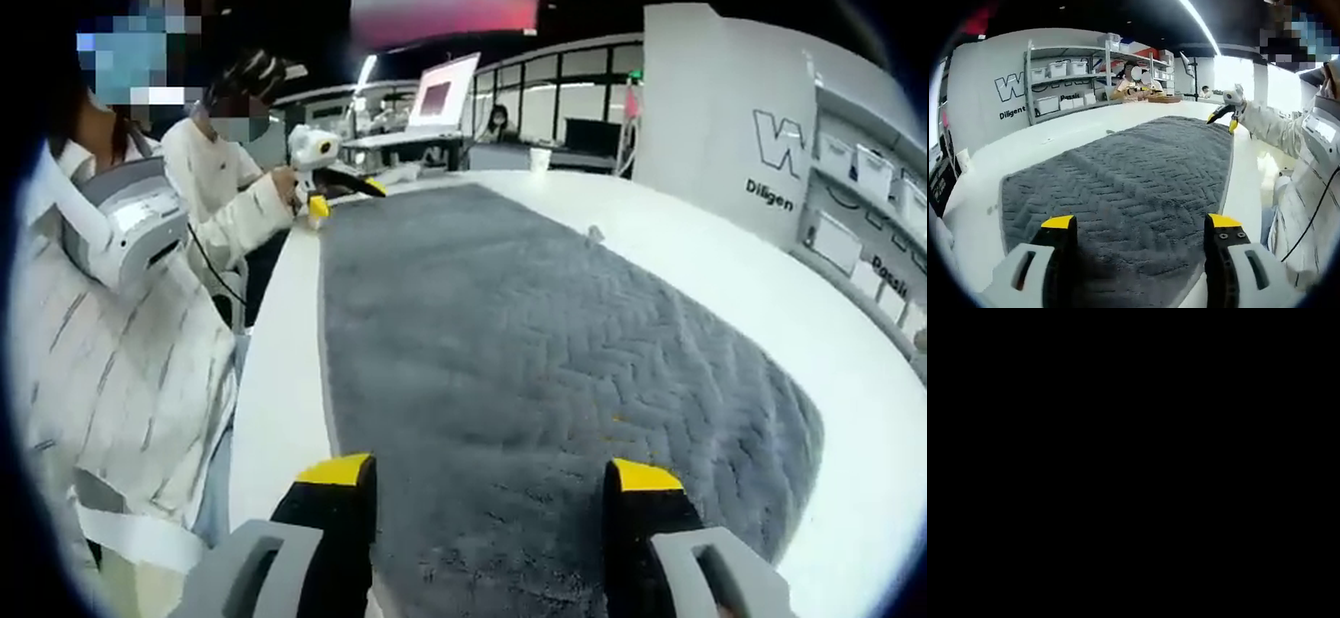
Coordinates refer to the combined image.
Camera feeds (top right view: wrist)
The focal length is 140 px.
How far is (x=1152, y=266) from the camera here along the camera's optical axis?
3.57 inches

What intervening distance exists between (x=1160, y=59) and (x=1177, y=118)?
5.12m

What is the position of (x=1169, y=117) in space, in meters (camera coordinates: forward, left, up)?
(0.631, -0.162, 0.172)

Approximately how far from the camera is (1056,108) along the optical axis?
81.00 inches

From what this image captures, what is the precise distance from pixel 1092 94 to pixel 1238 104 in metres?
2.68

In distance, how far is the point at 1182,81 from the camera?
5.01 meters

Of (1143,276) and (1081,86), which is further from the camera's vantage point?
(1081,86)

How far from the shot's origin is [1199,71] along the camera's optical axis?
4.66m

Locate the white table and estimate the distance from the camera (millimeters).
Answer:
[1024, 148], 383 millimeters

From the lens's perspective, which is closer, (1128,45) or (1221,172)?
(1221,172)

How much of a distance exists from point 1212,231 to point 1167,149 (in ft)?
0.77

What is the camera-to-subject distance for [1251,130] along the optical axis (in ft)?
1.33

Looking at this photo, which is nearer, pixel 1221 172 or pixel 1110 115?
pixel 1221 172

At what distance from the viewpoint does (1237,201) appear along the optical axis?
0.15 meters

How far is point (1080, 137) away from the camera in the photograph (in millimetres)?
430

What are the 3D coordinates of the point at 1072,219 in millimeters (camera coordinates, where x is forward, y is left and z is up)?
(98, 51, -53)

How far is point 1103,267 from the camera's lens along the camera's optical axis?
0.09 meters

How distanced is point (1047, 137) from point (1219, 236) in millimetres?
577
